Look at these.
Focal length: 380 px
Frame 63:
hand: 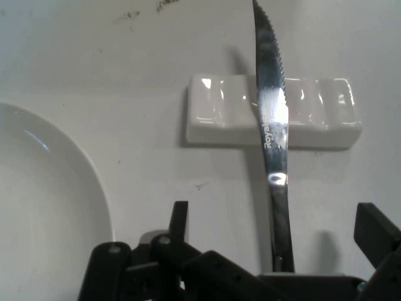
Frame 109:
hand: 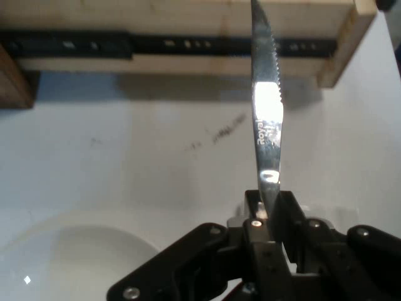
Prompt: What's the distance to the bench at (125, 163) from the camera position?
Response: Looks like 365 mm.

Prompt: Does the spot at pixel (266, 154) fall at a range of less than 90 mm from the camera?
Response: no

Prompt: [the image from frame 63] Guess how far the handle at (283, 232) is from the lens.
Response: Approximately 212 mm.

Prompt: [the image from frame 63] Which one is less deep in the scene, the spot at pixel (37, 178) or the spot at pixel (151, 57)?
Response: The nearer one is the spot at pixel (37, 178).

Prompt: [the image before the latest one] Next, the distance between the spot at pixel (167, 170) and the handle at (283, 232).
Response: approx 78 mm

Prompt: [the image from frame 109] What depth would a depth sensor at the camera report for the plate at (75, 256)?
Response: It's about 315 mm away.

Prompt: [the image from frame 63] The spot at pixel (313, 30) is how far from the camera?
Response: 281 mm.

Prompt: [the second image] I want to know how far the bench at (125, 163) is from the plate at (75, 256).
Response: They're about 96 mm apart.

